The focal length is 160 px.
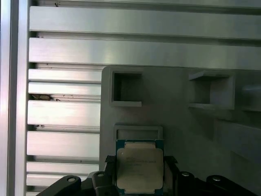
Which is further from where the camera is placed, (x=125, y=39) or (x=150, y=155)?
(x=125, y=39)

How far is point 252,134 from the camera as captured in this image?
0.137 metres

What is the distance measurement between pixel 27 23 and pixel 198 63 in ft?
0.728

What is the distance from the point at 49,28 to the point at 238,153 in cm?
25.7

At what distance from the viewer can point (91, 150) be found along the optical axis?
205 millimetres

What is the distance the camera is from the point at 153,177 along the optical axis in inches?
5.59

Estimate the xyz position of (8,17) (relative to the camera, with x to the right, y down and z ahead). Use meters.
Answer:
(-0.154, -0.104, 0.201)

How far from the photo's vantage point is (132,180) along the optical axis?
0.467ft

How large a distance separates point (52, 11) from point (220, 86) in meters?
0.221

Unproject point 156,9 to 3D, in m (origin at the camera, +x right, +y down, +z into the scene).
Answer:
(0.032, -0.115, 0.203)

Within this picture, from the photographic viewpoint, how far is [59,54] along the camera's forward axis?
0.665 ft

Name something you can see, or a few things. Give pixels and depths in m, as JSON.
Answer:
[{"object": "grey plastic tray", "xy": [175, 127], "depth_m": 0.199}, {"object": "cpu", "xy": [139, 168], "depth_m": 0.142}]

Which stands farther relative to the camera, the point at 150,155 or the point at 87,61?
the point at 87,61

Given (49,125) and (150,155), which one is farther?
(49,125)

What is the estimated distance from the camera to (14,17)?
0.663 feet

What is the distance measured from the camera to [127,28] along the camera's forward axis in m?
0.202

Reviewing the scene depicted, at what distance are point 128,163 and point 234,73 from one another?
0.135 meters

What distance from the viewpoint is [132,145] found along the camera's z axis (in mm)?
145
